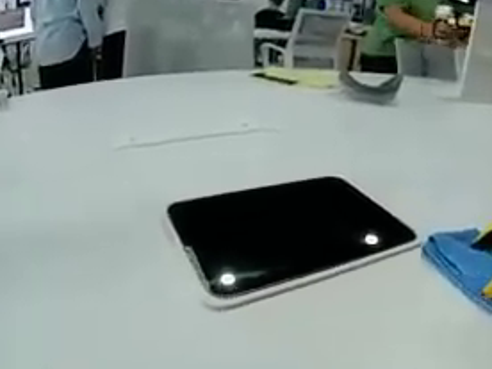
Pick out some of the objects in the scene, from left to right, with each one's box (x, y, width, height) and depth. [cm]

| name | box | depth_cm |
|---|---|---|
| black tablet | [168, 176, 249, 129] | 36.1 |
| white office chair | [258, 9, 91, 61] | 273.8 |

